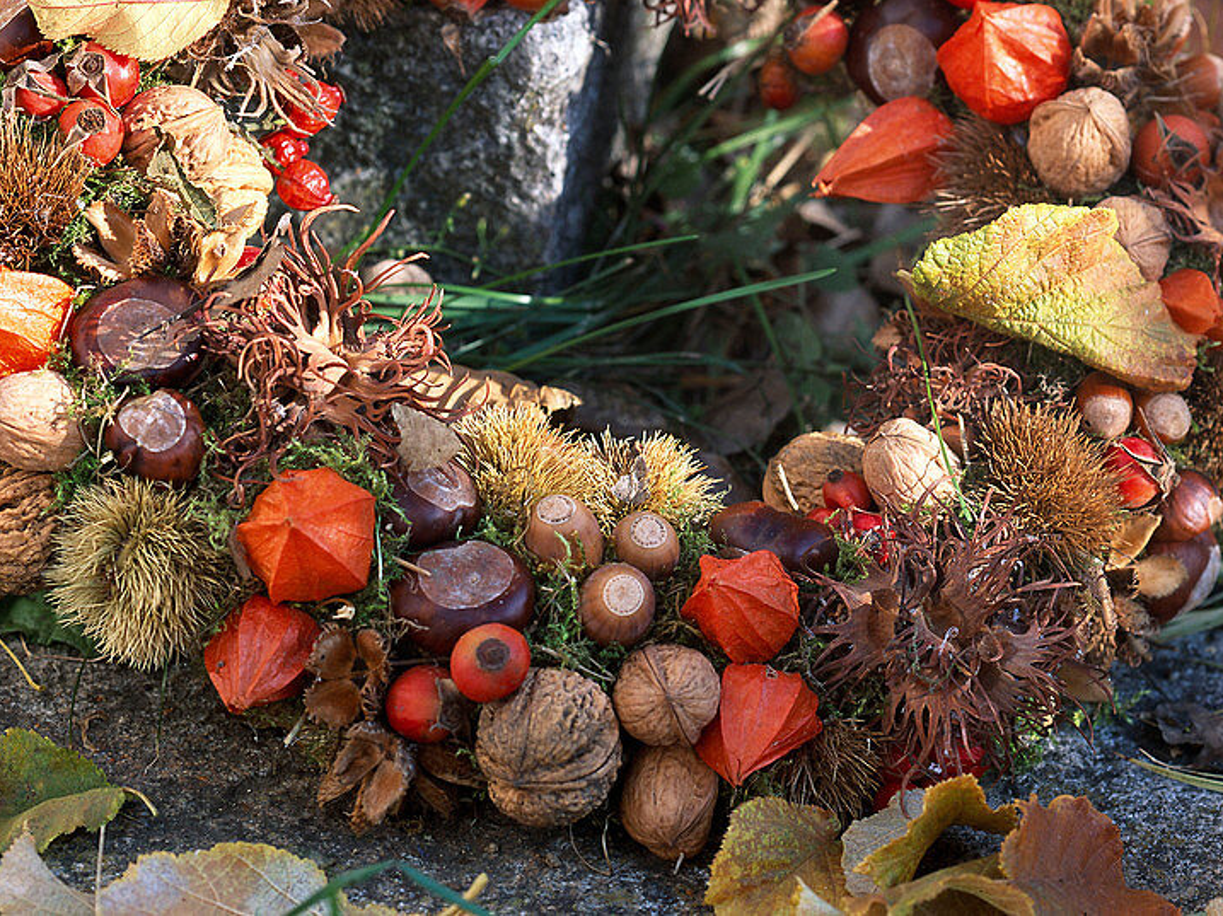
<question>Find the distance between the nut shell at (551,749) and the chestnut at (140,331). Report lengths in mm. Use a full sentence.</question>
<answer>The distance separating the nut shell at (551,749) and the chestnut at (140,331) is roughly 148 mm.</answer>
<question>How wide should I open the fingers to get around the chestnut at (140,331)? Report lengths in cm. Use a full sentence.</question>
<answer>Width-wise, the chestnut at (140,331) comes in at 3.4 cm.</answer>
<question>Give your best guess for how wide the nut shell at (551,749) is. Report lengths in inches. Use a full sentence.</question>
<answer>For the nut shell at (551,749), the width is 1.4 in.</answer>
